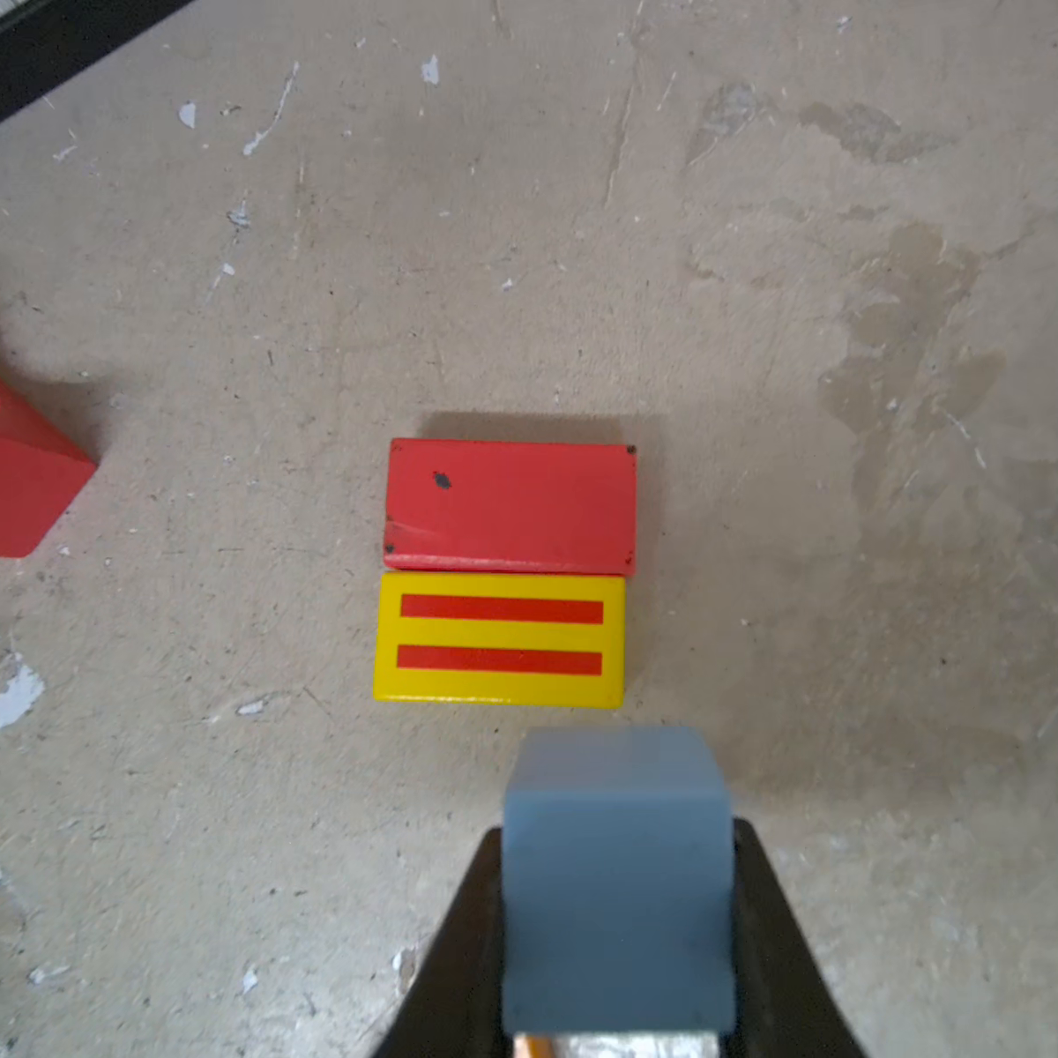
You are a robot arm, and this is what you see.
<question>Which has the lower depth value, the grey-blue wooden cube or the red flat block?</question>
<answer>the grey-blue wooden cube</answer>
<question>Check the length of the red flat block. Answer in cm.</question>
<answer>approximately 6.0cm</answer>
<question>Can I get the width of the red flat block (cm)?</question>
<answer>approximately 2.9cm</answer>
<question>I want to know how far the grey-blue wooden cube at x=620, y=900 is from the red flat block at x=511, y=505. Answer in cm.</question>
<answer>approximately 8.4cm</answer>
